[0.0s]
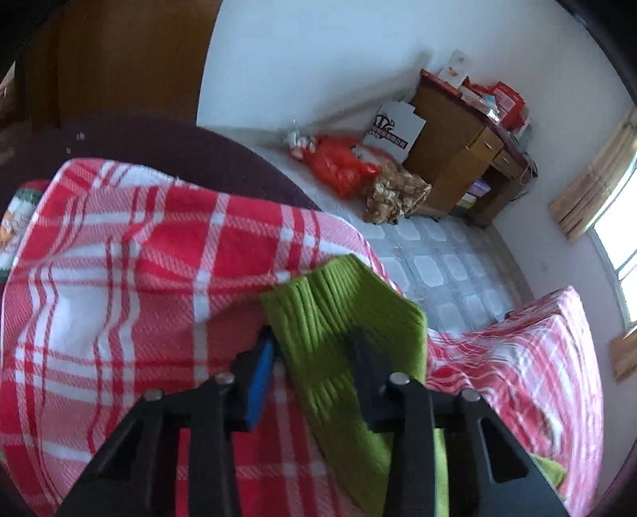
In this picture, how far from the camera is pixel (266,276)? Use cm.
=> 11.0 cm
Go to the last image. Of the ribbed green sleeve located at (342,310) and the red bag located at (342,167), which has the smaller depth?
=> The ribbed green sleeve
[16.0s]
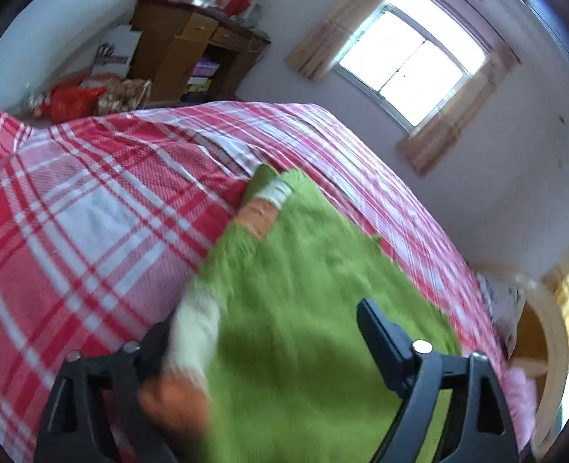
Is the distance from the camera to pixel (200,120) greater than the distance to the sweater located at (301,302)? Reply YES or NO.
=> YES
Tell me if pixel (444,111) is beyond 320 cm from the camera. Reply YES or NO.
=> NO
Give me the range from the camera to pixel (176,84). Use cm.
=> 109.9 cm
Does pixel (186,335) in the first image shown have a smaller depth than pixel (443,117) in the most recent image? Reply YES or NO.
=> YES
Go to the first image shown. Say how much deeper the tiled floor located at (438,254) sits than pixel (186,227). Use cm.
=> 109.1 cm
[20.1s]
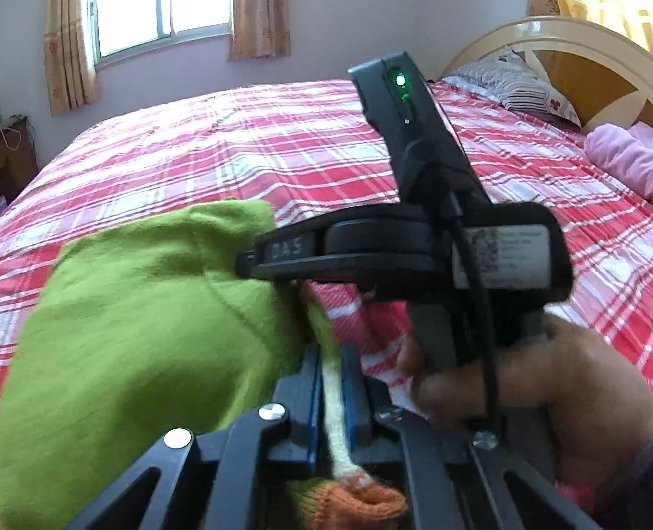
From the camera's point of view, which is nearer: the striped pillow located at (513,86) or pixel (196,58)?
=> The striped pillow located at (513,86)
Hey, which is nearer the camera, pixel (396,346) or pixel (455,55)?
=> Pixel (396,346)
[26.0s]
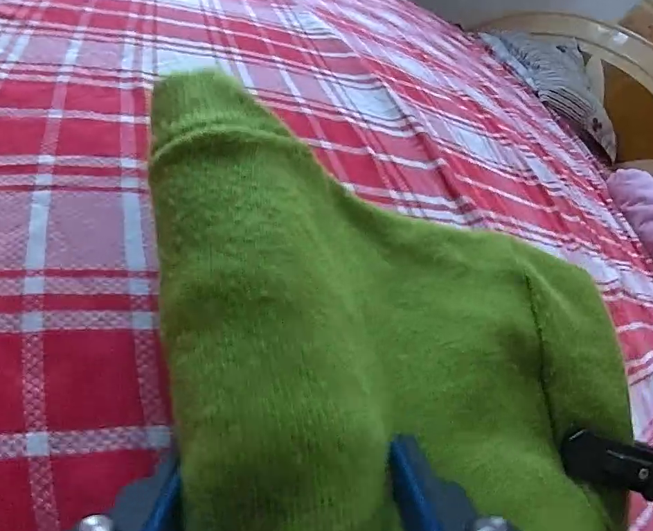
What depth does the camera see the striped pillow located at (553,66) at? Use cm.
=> 116.6 cm
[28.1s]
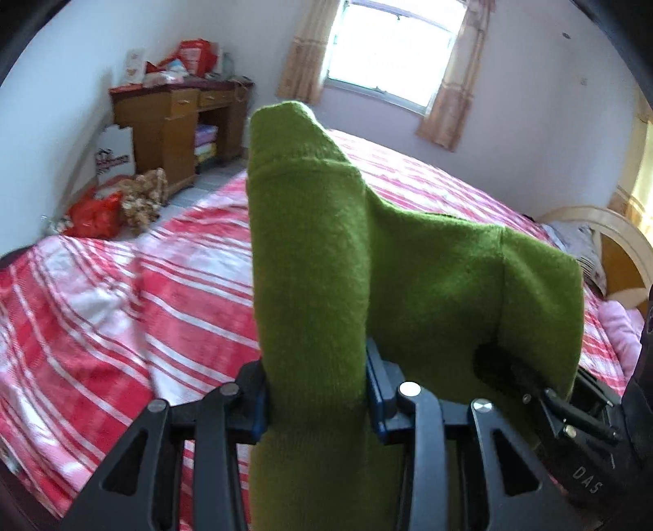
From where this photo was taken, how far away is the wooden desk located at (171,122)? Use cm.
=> 100.7 cm
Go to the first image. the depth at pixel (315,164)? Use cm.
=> 115.2 cm
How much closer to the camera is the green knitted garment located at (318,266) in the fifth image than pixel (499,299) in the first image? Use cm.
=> 112.0 cm
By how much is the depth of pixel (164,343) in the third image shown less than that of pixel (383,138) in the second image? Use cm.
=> 160.0 cm
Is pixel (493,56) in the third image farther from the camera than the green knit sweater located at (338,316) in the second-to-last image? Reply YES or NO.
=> YES
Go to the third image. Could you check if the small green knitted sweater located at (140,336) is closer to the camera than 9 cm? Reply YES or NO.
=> NO
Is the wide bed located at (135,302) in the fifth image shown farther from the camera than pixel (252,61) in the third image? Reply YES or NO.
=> NO
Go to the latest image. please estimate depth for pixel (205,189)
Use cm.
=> 148.7 cm
